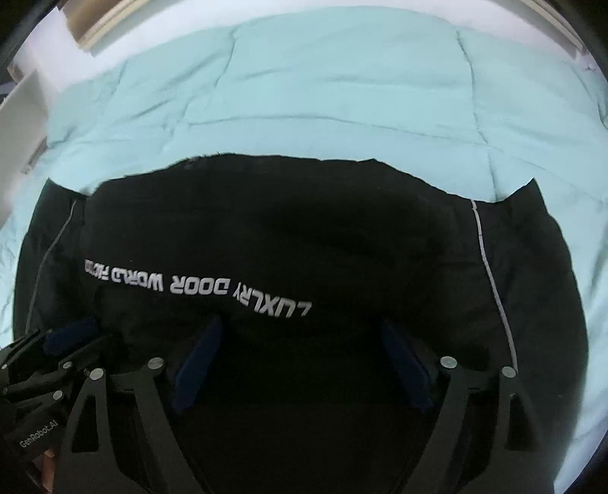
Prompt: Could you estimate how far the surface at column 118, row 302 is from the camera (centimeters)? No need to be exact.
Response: roughly 11 cm

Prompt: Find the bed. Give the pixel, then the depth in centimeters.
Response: column 323, row 95, 21 cm

